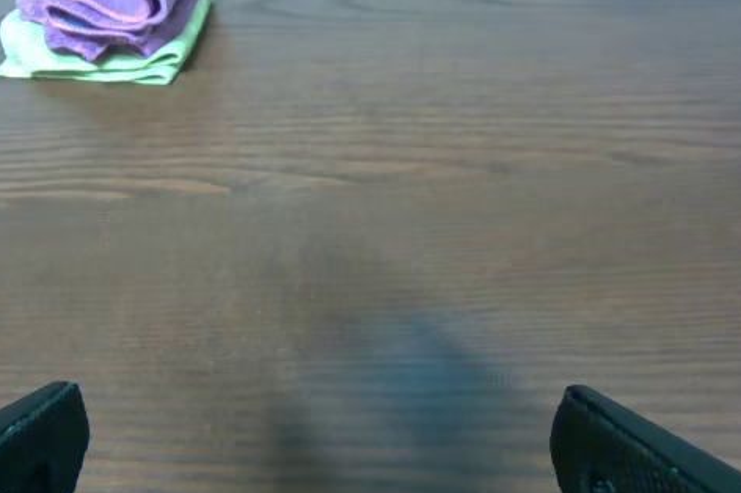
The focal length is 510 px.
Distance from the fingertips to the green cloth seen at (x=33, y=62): 0.413 meters.
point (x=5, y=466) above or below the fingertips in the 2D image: Below.
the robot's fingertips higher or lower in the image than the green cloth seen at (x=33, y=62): Lower.
